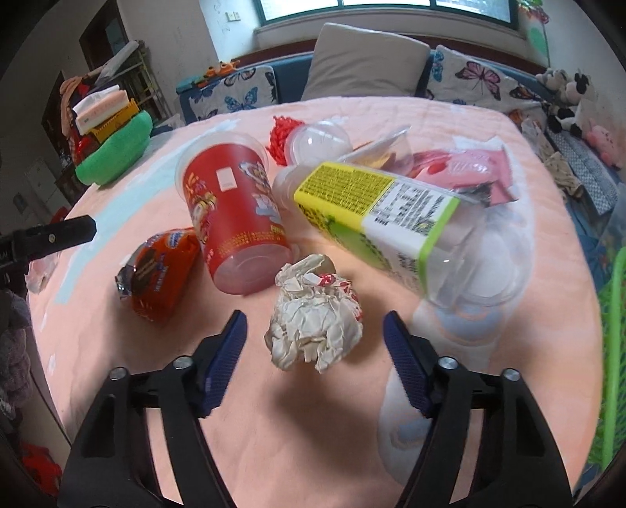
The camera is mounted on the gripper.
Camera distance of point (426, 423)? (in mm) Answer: 98 millimeters.
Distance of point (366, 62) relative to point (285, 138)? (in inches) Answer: 35.2 inches.
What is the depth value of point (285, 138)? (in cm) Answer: 21.9 centimeters.
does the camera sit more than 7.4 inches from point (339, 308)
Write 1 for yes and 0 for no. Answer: 0
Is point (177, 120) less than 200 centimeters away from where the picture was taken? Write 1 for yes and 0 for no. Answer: 1
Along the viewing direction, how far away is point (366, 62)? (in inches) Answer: 29.7 inches.
